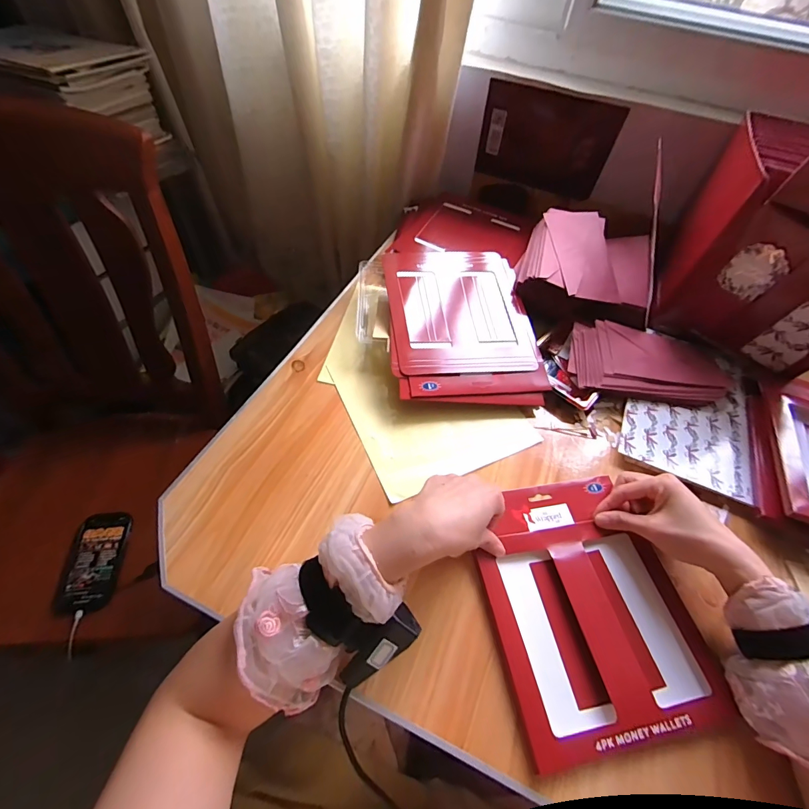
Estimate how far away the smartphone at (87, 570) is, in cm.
66.1
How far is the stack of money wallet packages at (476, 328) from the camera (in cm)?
57.9
